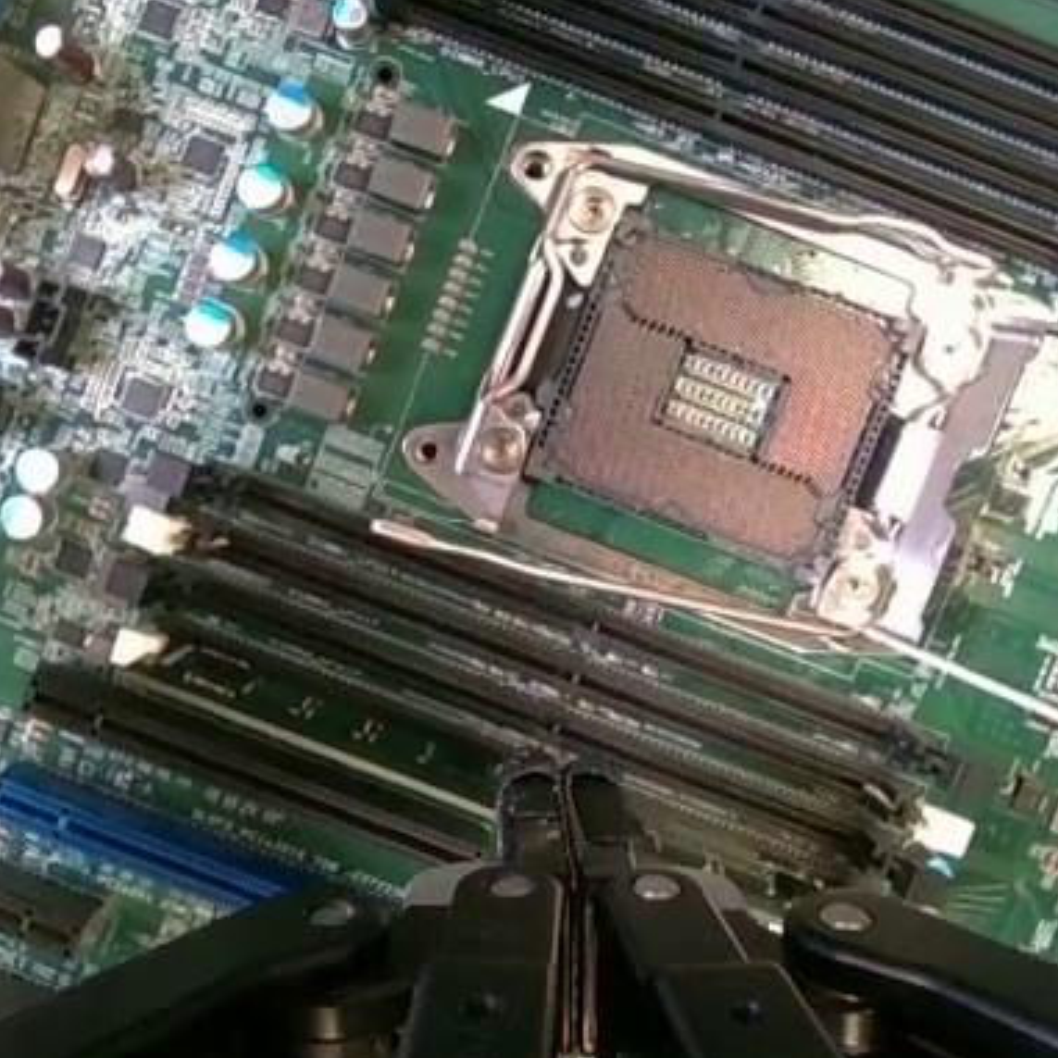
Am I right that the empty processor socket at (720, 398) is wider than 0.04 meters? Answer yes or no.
Yes.
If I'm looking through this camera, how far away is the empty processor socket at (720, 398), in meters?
0.202
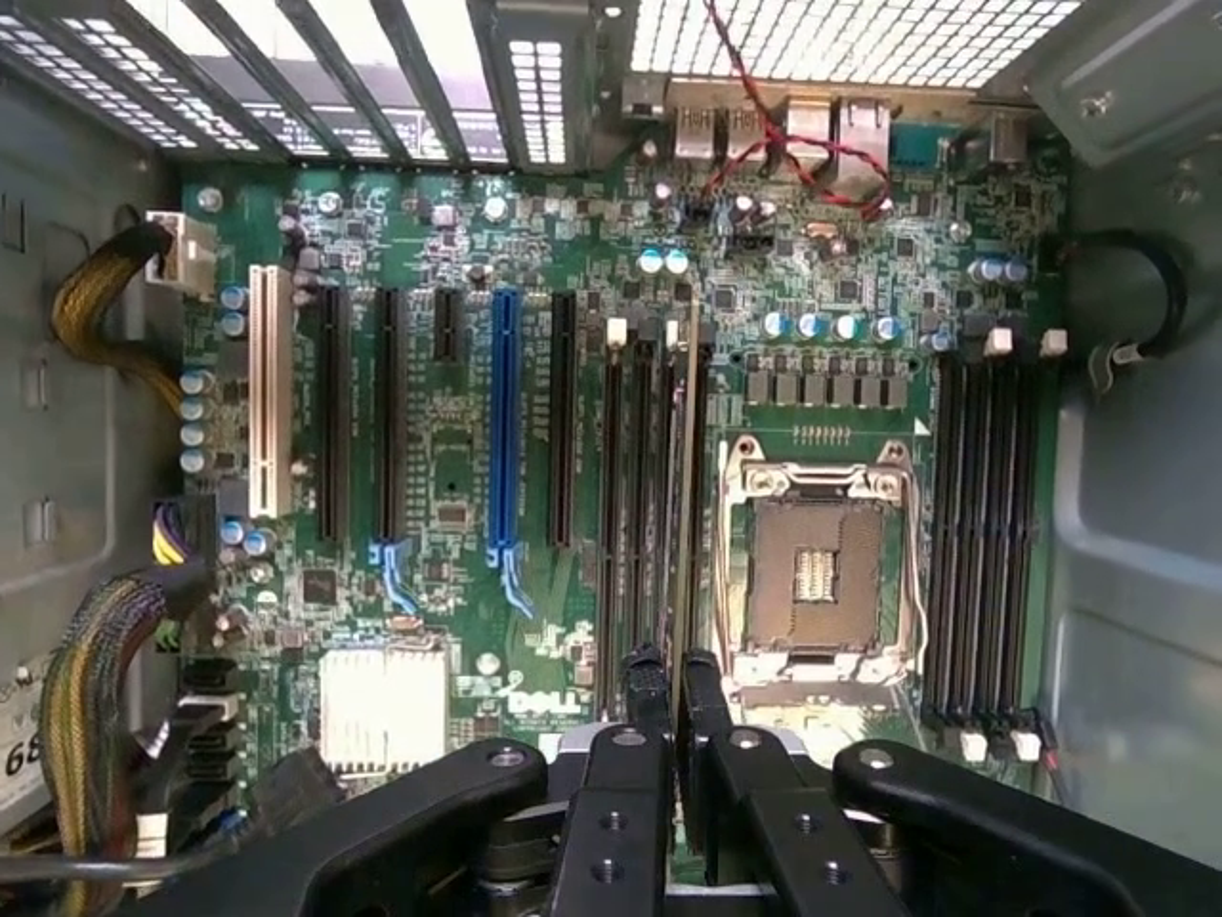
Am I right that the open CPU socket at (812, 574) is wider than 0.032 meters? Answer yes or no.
Yes.
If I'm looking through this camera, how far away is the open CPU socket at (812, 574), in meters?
0.279
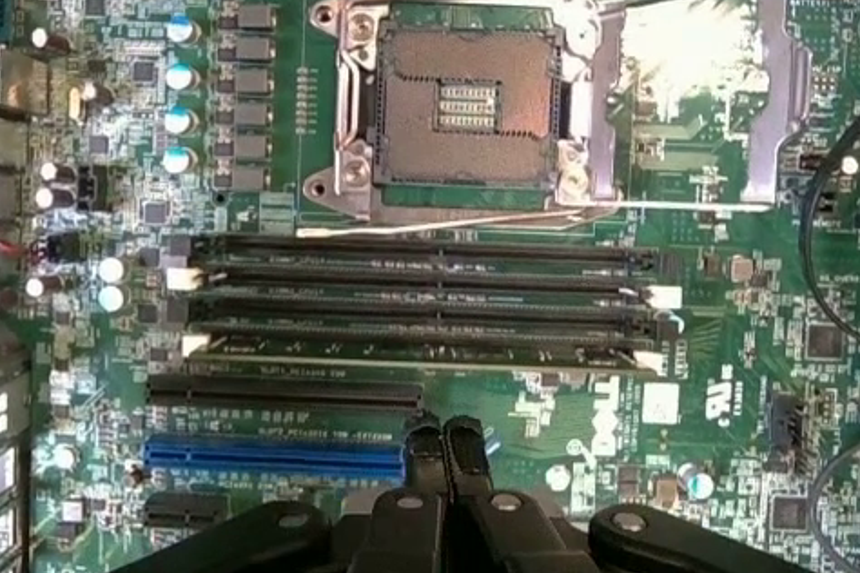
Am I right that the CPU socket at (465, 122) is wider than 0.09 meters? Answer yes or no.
No.
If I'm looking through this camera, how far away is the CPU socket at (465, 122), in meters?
0.228
